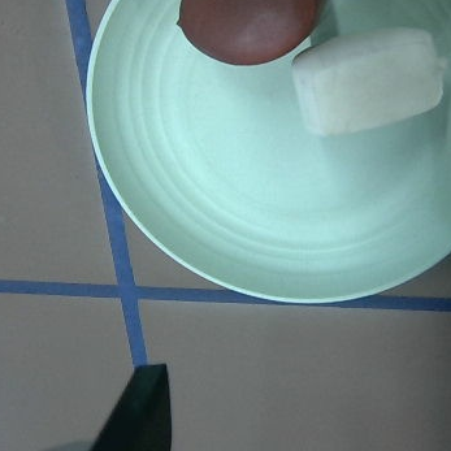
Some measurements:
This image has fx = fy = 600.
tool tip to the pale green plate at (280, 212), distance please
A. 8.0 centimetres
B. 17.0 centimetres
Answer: B. 17.0 centimetres
